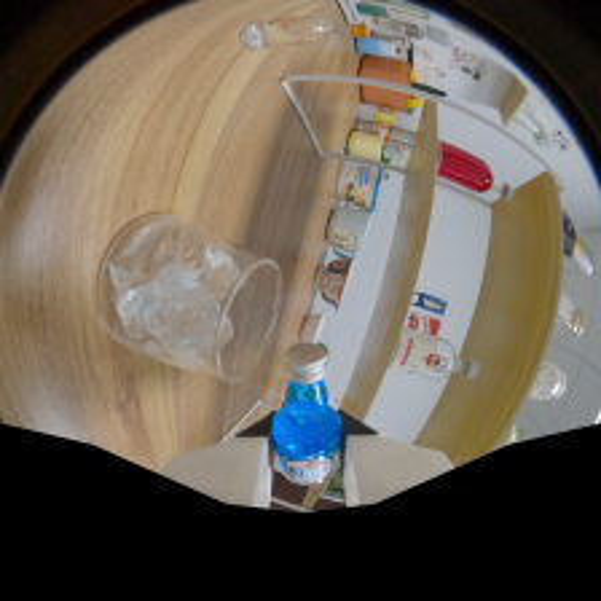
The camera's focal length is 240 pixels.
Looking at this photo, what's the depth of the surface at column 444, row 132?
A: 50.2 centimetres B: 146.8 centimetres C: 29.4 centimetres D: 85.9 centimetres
D

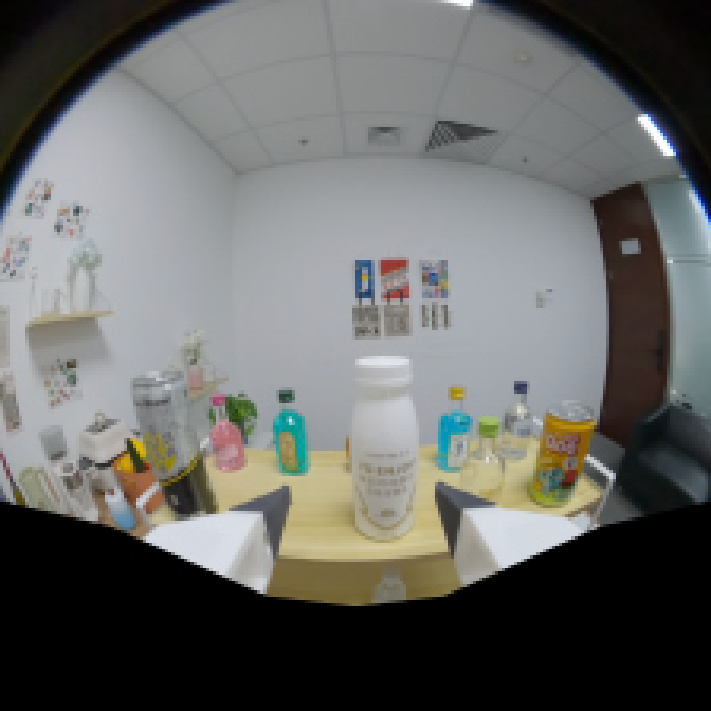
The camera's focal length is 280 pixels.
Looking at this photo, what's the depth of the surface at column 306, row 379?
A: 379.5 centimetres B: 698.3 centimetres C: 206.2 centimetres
C

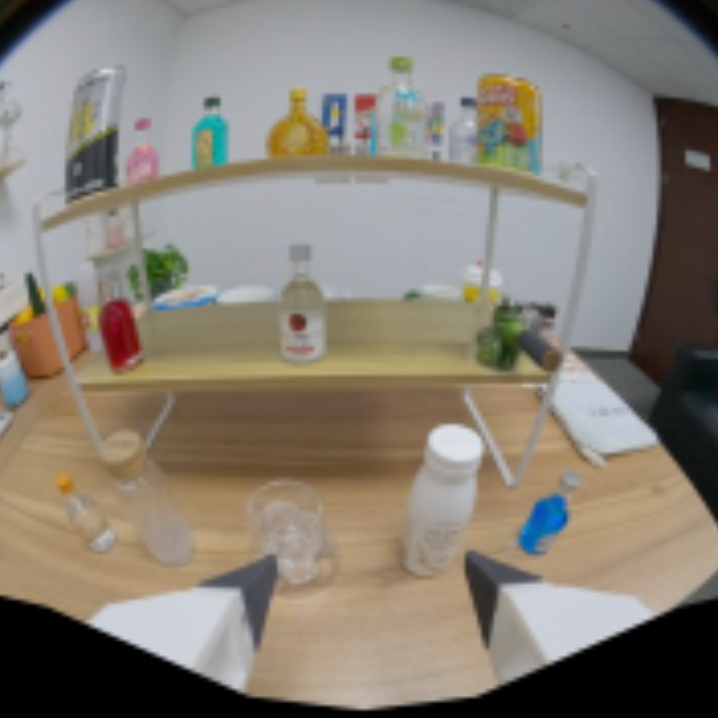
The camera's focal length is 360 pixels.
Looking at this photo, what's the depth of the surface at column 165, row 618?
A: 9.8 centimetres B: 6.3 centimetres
B

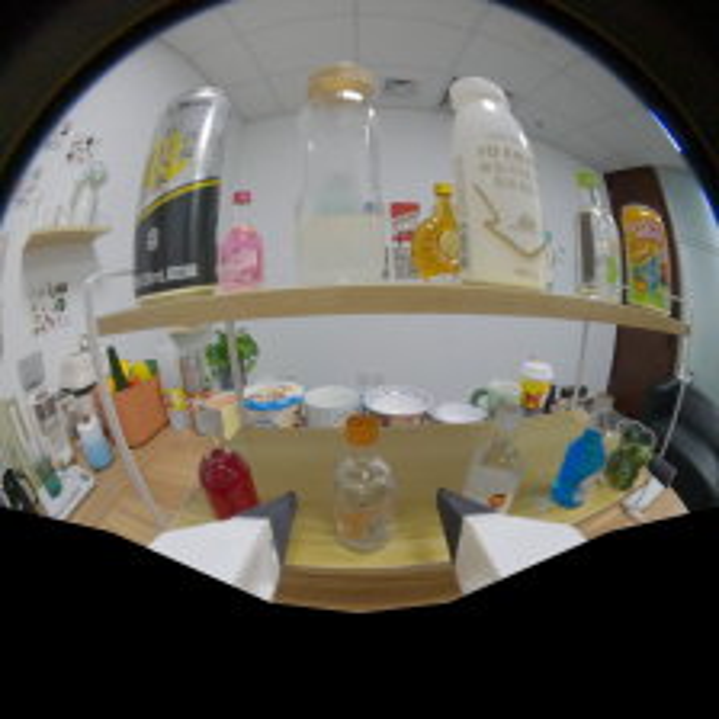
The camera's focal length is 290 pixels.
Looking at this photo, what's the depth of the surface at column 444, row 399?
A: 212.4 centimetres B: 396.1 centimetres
A

